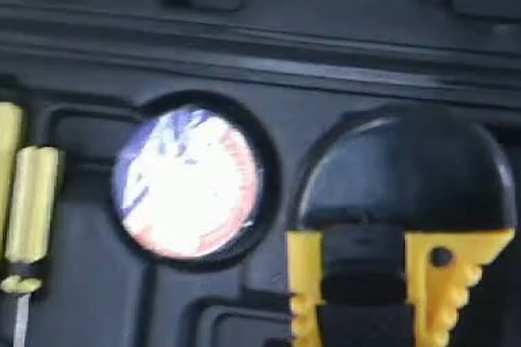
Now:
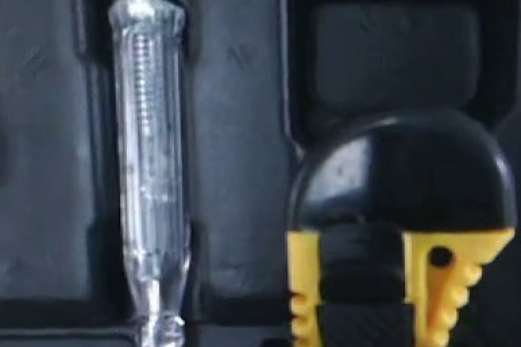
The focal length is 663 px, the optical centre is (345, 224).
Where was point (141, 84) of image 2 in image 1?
hidden
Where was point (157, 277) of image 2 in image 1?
hidden
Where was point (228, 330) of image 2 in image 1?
hidden
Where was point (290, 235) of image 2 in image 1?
moved
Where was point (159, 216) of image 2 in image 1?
hidden
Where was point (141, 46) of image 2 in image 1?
hidden
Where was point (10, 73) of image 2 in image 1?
[296, 165]
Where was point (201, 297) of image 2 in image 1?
hidden
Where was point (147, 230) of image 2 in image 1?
hidden
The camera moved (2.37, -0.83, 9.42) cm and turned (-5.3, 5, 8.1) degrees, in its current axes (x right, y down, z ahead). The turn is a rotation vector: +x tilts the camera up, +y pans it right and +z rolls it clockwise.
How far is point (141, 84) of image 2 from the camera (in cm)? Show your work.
Same point in image 1: hidden, so can't triangulate
Estimated depth ≈ 13.2 cm
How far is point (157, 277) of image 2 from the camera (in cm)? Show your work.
Same point in image 1: hidden, so can't triangulate
Estimated depth ≈ 13.9 cm
